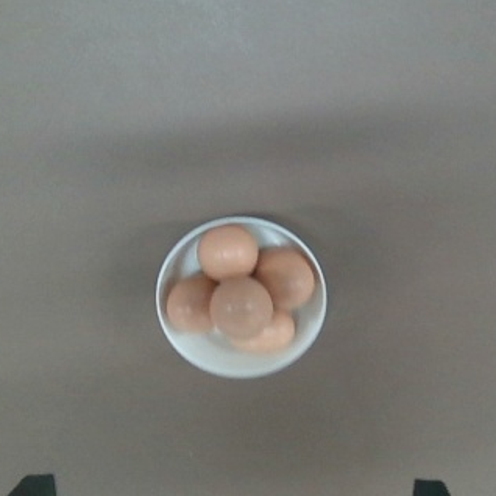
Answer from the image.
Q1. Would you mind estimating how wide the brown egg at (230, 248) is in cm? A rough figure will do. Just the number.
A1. 4

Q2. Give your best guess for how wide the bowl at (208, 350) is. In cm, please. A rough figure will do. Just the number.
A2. 12

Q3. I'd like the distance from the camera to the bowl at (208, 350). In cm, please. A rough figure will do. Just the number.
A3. 44

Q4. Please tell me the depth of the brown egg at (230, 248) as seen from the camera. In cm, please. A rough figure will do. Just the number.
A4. 40

